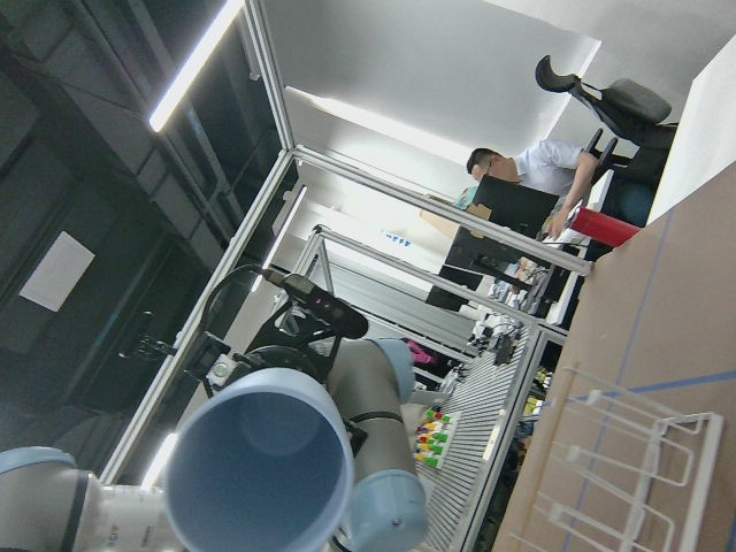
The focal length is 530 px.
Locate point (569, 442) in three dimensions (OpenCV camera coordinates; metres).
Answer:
(0.417, 0.348, 1.097)

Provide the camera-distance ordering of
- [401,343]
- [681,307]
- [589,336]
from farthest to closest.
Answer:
[589,336] > [681,307] > [401,343]

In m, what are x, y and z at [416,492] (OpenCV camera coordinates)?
(0.048, 0.214, 0.520)

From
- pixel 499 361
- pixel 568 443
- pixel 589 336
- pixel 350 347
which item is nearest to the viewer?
pixel 350 347

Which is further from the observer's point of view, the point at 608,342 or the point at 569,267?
the point at 569,267

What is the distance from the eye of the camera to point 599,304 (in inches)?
50.05

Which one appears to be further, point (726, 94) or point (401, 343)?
point (726, 94)

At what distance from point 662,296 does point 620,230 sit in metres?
0.378

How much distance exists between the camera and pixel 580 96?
2581mm

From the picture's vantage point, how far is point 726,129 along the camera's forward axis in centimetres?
122.5

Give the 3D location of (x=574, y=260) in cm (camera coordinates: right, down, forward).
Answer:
(55.9, -3.7, 143.9)

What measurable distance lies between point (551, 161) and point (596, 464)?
6.561 ft

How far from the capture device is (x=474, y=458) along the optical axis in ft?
6.487

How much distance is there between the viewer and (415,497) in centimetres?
51.5

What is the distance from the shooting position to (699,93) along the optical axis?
1.492 m

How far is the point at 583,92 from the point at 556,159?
333 mm

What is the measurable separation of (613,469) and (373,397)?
50.2cm

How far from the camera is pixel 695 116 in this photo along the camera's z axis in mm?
1457

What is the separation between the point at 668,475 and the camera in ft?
2.321

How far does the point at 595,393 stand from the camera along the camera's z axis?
0.669m

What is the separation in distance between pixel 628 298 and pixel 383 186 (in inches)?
27.37

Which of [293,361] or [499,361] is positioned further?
[499,361]

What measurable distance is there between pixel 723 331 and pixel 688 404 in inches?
4.36
